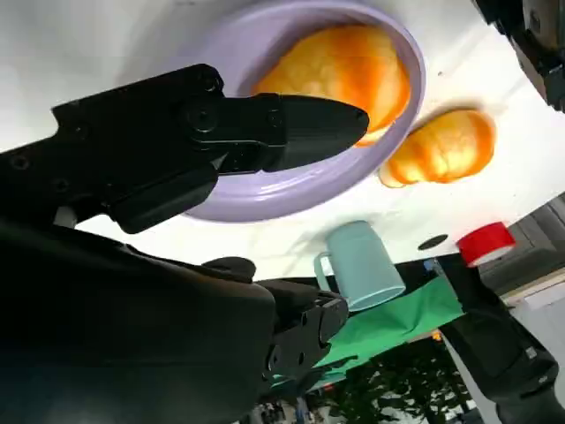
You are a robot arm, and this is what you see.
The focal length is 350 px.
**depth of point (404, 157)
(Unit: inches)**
Close to 12.1 in.

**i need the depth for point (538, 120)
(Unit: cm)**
Close to 35.5 cm.

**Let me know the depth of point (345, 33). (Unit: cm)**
About 18.1 cm.

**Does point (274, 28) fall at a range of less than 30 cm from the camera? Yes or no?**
Yes.

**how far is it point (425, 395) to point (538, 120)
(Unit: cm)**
Around 427.1 cm, point to point.

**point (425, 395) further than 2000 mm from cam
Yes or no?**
Yes.

